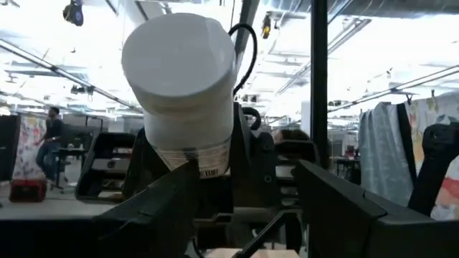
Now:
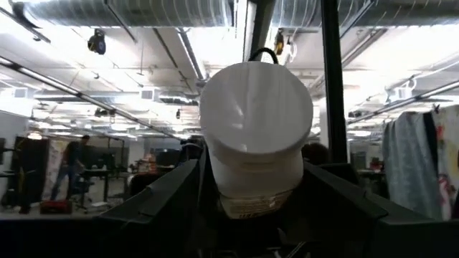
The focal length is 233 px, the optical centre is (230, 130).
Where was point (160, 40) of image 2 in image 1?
[143, 15]
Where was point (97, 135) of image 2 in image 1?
[74, 114]
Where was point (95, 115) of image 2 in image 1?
[71, 91]
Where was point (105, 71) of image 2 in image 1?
[83, 45]
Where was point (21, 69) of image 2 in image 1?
out of view
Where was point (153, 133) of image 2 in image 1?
[133, 114]
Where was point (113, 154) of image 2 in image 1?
[91, 133]
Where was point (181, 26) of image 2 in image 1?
[166, 1]
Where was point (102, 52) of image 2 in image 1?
[80, 24]
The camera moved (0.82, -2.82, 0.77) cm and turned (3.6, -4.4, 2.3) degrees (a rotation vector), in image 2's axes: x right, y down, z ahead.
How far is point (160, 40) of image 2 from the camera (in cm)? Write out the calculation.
Same point in image 1: (143, 15)
Lens distortion: small
Without the rotation = (143, 15) rotated by (-3.6, 4.4, -2.3) degrees = (161, 38)
Parallax in y = 38 - 40 = -2 px, too small to triangulate
Estimated depth ≈ 311.5 cm
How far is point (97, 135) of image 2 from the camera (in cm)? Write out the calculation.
Same point in image 1: (74, 114)
Lens distortion: small
Without the rotation = (74, 114) rotated by (-3.6, 4.4, -2.3) degrees = (99, 135)
Parallax in x = 99 - 97 = 2 px, too small to triangulate
Estimated depth ≈ 500.1 cm
